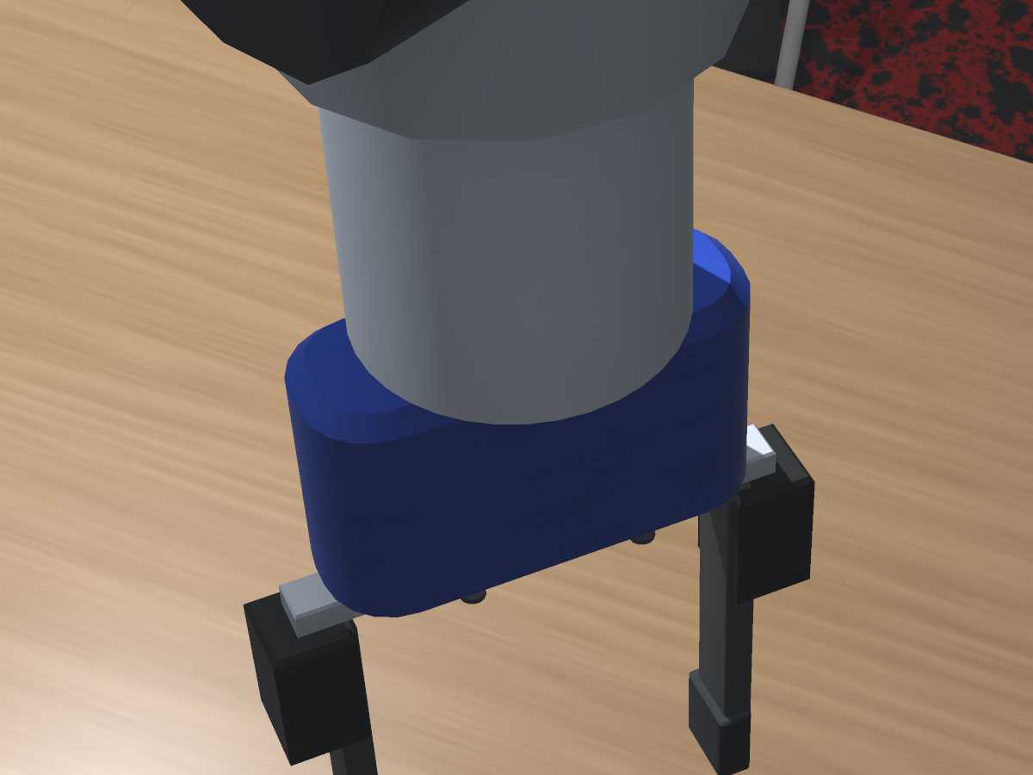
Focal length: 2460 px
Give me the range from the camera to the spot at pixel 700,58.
358 millimeters.
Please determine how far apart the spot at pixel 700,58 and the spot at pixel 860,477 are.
539 millimeters.
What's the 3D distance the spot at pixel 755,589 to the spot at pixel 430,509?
91 millimeters.
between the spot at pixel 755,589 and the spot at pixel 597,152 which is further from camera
The spot at pixel 755,589.
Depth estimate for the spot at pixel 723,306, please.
426 millimeters.
